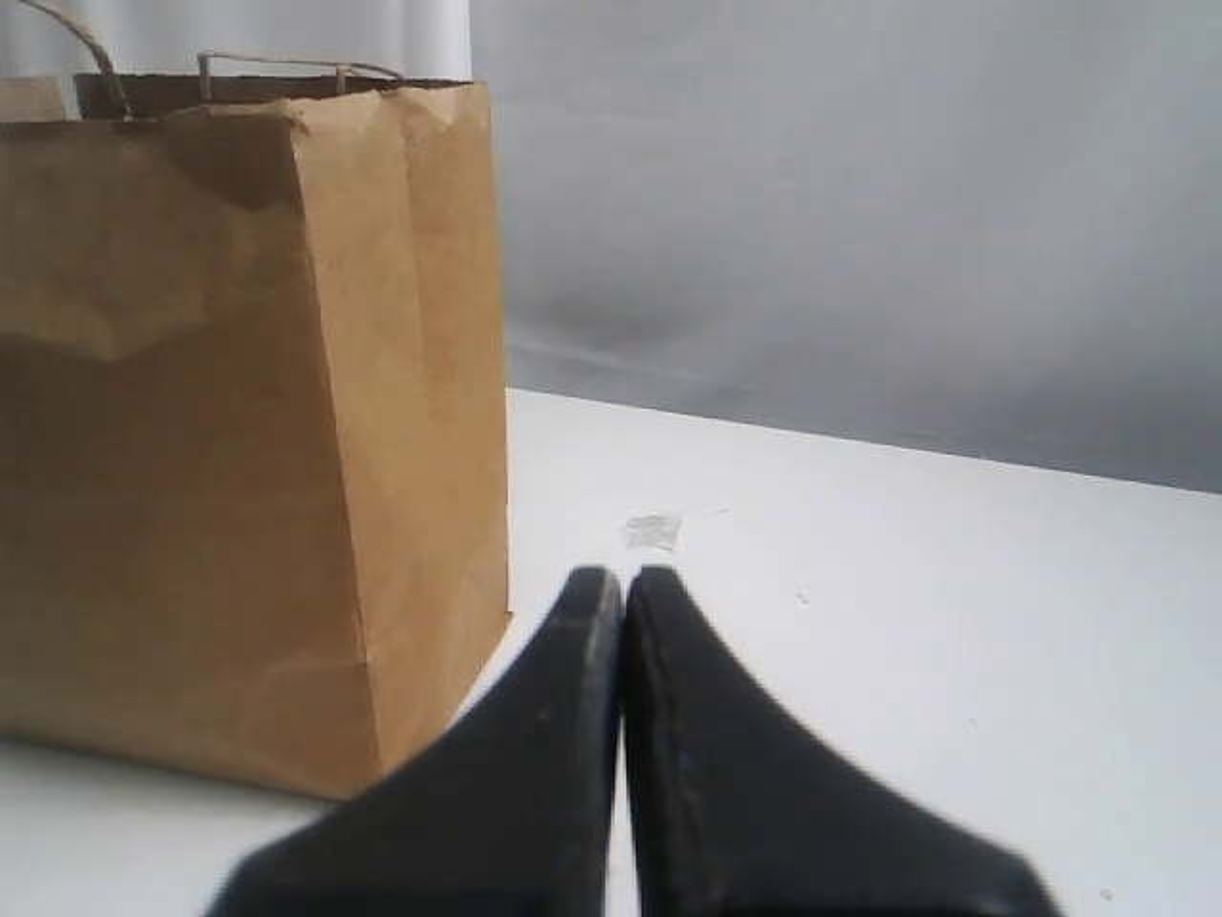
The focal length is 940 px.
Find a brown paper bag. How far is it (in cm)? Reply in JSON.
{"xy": [252, 363], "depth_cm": 30.7}
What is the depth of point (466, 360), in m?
0.407
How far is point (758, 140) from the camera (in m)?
0.805
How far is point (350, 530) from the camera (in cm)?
32.7
